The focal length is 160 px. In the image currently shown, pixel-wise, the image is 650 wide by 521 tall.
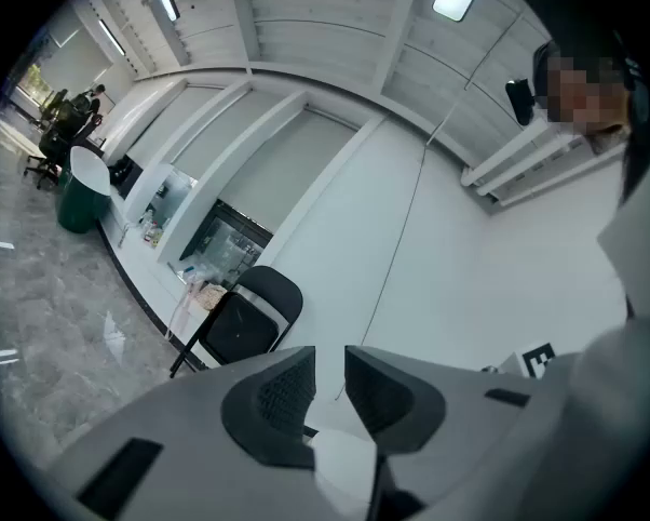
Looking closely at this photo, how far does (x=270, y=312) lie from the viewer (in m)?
1.009

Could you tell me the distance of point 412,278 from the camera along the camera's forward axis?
1.048m

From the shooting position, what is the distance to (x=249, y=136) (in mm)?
1174

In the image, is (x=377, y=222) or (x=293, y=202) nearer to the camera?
(x=377, y=222)

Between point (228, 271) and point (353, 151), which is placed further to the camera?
point (228, 271)

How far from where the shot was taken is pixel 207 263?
1361 mm

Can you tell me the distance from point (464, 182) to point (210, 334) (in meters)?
2.398

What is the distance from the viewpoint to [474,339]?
0.990 meters

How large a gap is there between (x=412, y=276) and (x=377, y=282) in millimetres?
271

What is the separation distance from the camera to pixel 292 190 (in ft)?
4.235

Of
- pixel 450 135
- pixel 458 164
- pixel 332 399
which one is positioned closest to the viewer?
pixel 332 399

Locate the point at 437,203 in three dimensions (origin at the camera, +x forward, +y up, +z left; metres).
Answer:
(1.152, 0.477, -0.932)

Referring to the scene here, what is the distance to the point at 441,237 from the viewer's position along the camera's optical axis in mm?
1107

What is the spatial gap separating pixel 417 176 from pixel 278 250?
126.6 cm

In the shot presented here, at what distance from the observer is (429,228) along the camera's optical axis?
3.650 feet

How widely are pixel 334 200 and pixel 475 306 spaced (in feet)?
4.728

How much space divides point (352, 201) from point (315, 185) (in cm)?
28.9

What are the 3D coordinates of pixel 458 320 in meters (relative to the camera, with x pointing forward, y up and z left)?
(1.012, -0.466, -1.041)

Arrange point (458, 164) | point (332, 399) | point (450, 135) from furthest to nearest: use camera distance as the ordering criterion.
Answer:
point (458, 164)
point (450, 135)
point (332, 399)

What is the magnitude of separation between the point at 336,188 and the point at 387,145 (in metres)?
0.684

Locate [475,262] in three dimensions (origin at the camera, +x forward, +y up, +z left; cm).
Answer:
(109.2, -0.7, -128.5)

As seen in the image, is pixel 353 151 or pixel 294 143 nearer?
pixel 353 151

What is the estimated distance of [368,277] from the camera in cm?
104.5
